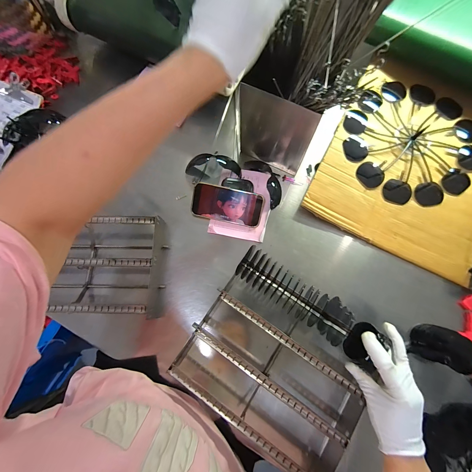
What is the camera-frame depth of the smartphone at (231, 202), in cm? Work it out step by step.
Edges: (192, 198), (261, 212)
Real size across the view ≈ 16.0 cm
Apparent size = sqrt((261 - 192)^2 + (212 - 198)^2) = 70 px
Focal length ≈ 240 px
Distance from the camera = focal length * real size / apparent size = 240 * 16.0 / 70 = 54.9 cm
